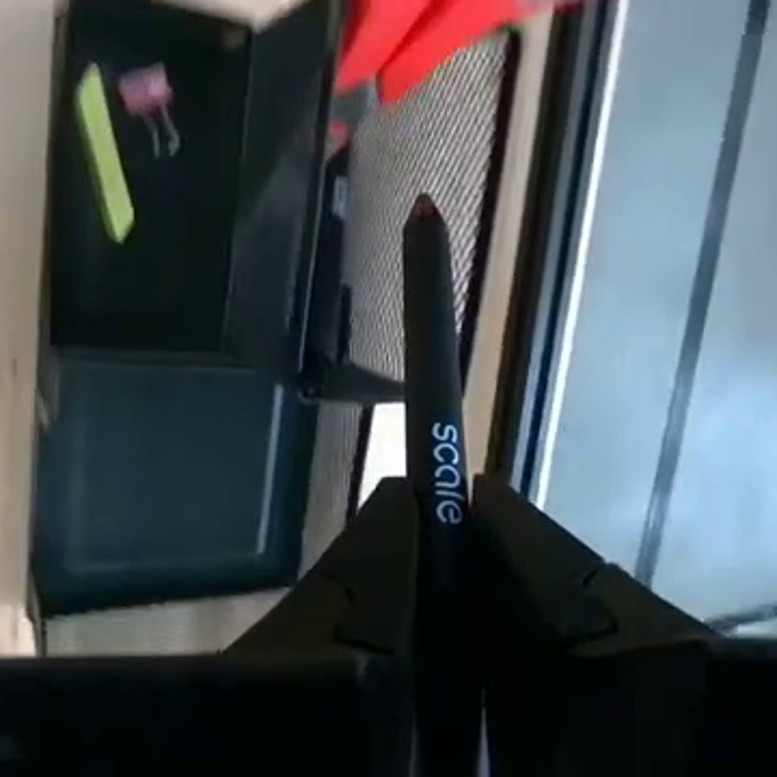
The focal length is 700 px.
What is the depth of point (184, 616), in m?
0.285
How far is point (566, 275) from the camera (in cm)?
31.3
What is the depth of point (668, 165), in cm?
155.6
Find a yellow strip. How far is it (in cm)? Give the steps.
Position in the image: (91, 106)
Opposite edges: (84, 72), (123, 237)
Apparent size = √((123 − 84)² + (237 − 72)²) = 170 px
Real size ≈ 5.2 cm
Depth = focal length × real size ÷ apparent size = 700 × 5.2 ÷ 170 = 21.4 cm
